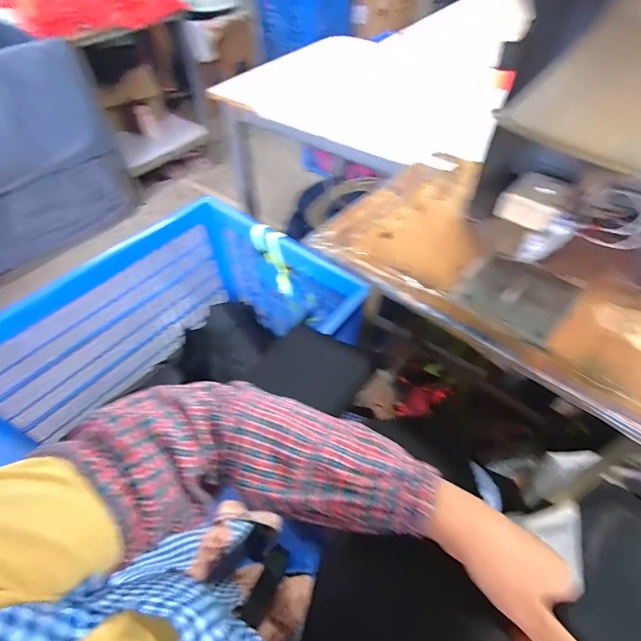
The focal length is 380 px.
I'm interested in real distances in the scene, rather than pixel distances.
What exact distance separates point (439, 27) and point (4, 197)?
1.73 meters

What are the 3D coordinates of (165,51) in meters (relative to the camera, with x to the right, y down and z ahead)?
(-0.775, -1.346, 1.893)

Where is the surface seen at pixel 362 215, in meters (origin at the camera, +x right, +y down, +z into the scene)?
(0.069, -0.172, 0.623)

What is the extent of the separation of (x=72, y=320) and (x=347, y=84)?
114.8cm

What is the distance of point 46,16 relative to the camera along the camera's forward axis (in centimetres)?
136.5

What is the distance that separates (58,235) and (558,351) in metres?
1.99

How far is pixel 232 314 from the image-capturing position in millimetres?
1366

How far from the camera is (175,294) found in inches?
48.37

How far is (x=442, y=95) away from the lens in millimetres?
1425

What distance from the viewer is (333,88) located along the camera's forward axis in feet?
4.17

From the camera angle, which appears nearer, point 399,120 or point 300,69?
point 300,69

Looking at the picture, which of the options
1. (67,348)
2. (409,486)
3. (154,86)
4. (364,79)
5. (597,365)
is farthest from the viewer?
(154,86)

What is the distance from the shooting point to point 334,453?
29.3cm

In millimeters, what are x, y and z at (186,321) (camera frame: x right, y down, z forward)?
(-460, 3, 1301)

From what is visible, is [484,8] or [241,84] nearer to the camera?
[241,84]

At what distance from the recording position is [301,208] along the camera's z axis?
61.30 inches

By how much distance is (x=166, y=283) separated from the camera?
3.869 feet

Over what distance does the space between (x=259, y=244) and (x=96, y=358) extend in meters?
0.61

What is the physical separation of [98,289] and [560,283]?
1037 millimetres

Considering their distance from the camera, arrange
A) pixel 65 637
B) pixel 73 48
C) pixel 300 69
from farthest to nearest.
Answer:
pixel 73 48 → pixel 300 69 → pixel 65 637

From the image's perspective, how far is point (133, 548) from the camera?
9.52 inches

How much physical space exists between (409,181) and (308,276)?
444mm

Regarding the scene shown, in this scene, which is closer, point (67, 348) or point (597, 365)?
point (597, 365)
